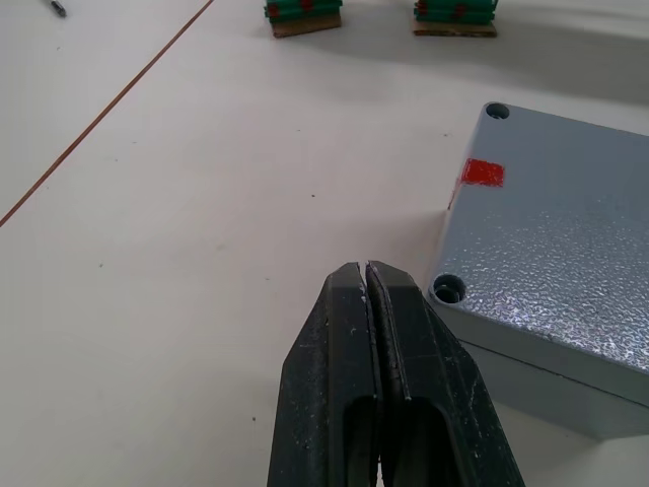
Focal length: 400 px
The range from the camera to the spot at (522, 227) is 10.3 cm.
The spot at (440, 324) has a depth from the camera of 7.1 cm.
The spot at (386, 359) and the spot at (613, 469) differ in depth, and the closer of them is the spot at (386, 359).
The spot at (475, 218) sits 10.5 cm from the camera.
